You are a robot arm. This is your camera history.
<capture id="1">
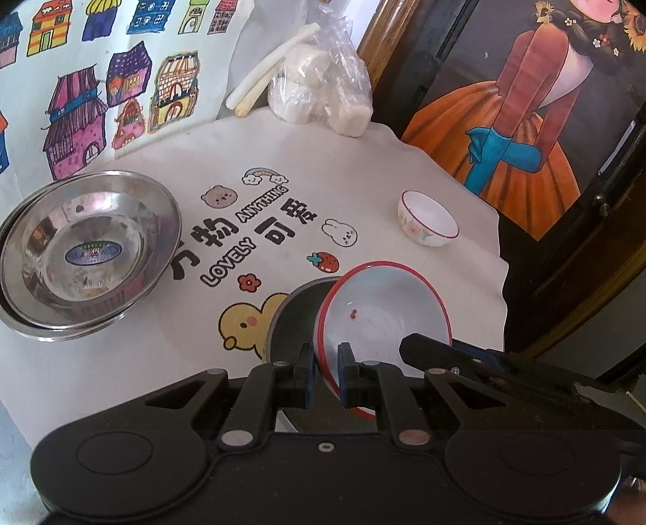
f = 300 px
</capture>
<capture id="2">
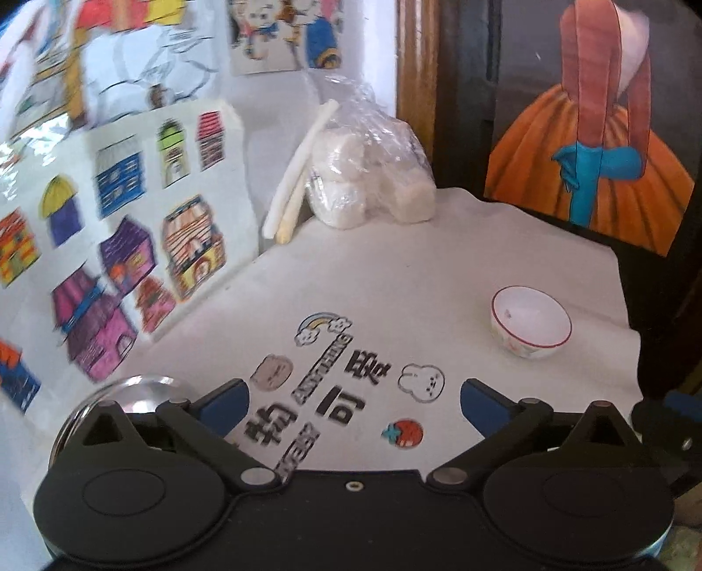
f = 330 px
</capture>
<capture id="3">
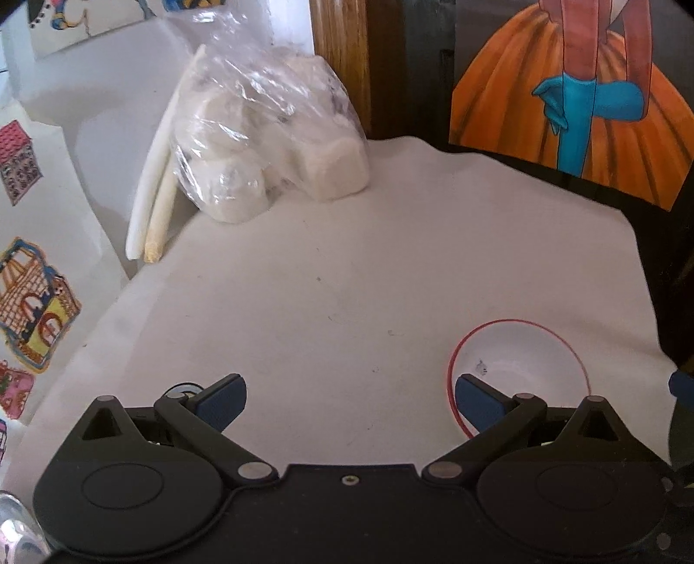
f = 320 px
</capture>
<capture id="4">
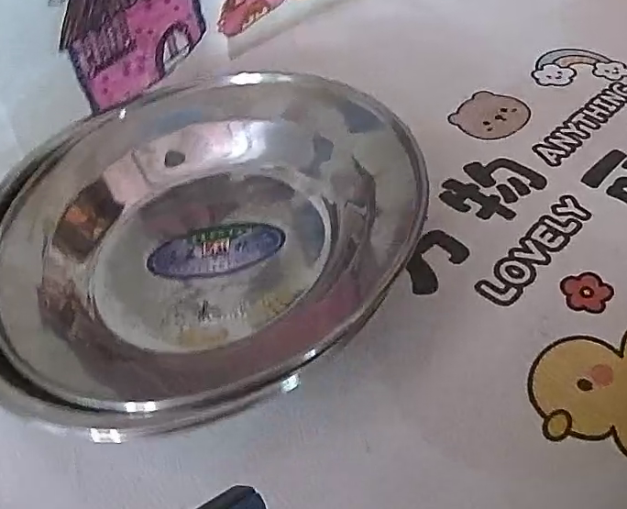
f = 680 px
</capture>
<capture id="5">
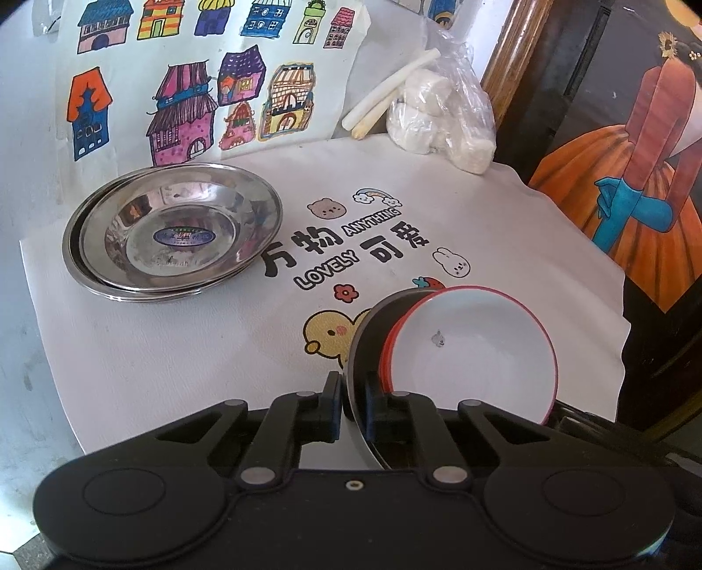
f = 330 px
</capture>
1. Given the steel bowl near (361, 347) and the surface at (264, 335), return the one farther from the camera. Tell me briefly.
That's the surface at (264, 335).
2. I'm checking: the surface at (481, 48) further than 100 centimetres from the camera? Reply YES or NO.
NO
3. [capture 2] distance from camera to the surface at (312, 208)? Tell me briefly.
46.6 centimetres.
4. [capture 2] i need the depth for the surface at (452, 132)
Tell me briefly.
72.0 centimetres or so.
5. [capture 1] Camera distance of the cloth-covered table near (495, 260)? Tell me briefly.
Estimated at 42.1 centimetres.
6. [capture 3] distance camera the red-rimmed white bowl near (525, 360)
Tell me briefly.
The depth is 18.4 centimetres.
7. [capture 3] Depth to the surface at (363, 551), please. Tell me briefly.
Approximately 3.8 centimetres.
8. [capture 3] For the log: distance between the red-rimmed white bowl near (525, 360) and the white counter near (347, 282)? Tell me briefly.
Around 14.4 centimetres, point to point.
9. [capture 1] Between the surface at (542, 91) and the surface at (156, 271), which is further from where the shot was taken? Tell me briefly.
Farther: the surface at (542, 91)
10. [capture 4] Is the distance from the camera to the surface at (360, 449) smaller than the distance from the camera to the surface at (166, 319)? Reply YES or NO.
YES
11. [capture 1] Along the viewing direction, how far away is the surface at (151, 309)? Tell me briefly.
The depth is 18.9 centimetres.
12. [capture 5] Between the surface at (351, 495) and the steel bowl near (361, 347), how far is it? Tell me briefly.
They're about 9.5 centimetres apart.
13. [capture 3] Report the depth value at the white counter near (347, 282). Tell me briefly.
Roughly 25.5 centimetres from the viewpoint.
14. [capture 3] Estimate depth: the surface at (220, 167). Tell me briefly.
I'd estimate 26.3 centimetres.
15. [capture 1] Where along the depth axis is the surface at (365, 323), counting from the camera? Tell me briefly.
Somewhere near 17.4 centimetres.
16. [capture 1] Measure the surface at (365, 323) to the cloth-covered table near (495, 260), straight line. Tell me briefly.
I get 35.1 centimetres.
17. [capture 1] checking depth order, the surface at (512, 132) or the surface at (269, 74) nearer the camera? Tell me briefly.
Closer: the surface at (269, 74)
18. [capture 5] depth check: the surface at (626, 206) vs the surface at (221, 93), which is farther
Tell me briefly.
The surface at (626, 206) is farther.
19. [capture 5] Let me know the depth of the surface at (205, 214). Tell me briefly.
Depth: 24.4 centimetres.
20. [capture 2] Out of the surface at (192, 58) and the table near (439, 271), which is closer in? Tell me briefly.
The surface at (192, 58), I think.
